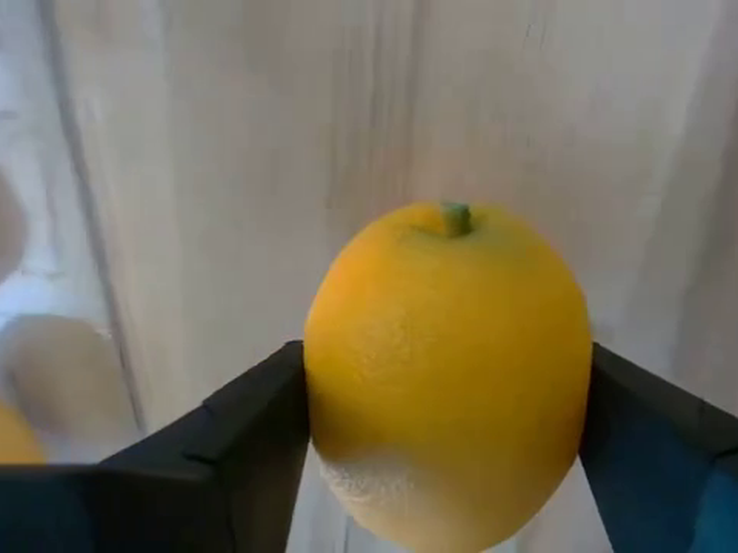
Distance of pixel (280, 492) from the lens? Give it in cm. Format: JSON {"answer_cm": 8.7}
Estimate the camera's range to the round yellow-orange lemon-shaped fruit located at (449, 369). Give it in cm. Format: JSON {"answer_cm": 7.6}
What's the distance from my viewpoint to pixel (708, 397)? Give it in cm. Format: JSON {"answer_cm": 14.0}
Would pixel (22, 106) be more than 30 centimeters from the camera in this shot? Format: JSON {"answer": false}
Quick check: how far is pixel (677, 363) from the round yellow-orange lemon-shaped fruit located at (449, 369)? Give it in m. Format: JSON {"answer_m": 0.098}
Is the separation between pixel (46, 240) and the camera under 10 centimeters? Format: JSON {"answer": false}
